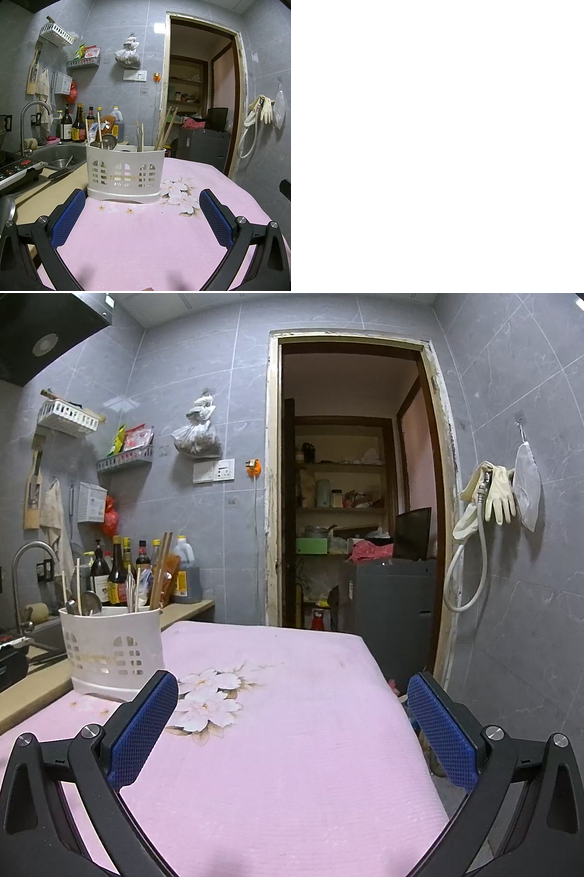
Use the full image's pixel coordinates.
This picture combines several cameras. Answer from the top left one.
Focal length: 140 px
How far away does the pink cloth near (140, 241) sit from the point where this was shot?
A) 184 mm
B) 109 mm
A
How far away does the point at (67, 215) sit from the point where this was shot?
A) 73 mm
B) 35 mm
A
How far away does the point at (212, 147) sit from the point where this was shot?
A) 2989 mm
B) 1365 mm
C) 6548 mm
B
